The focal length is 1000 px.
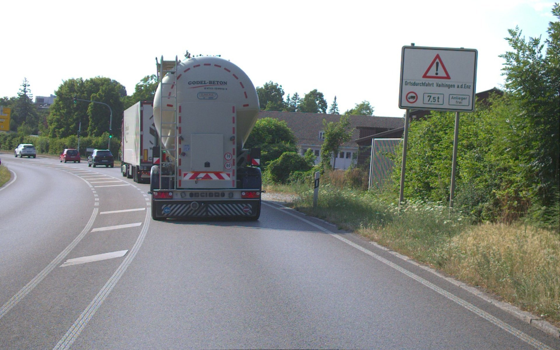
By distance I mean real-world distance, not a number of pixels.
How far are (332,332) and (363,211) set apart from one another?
634 inches

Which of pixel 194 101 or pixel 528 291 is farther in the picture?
pixel 194 101

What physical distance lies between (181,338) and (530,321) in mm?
3273

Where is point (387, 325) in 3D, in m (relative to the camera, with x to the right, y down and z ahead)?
(1.00, 1.41, 9.20)

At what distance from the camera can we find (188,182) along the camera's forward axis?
73.2ft

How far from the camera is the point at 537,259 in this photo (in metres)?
11.7

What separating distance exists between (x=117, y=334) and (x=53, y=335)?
582 millimetres

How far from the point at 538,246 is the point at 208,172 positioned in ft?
35.7

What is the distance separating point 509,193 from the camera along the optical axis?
861 inches

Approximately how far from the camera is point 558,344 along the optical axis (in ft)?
27.3

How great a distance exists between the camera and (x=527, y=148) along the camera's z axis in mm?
20206

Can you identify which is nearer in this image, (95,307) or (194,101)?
(95,307)

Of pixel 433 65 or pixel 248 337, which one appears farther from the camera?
pixel 433 65

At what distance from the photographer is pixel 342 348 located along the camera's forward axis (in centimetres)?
803

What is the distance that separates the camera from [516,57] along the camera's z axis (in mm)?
20050

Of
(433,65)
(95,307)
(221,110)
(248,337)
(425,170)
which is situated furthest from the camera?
(425,170)

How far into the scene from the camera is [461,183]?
974 inches

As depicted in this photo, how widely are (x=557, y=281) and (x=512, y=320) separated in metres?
0.91

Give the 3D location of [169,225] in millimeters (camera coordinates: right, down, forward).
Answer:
(-2341, 1147, 21507)

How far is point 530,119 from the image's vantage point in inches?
843

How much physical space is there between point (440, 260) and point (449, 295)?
2149 millimetres

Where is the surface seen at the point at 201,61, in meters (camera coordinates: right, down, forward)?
(-1.77, -2.51, 22.90)

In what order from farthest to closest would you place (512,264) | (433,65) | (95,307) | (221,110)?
(221,110), (433,65), (512,264), (95,307)
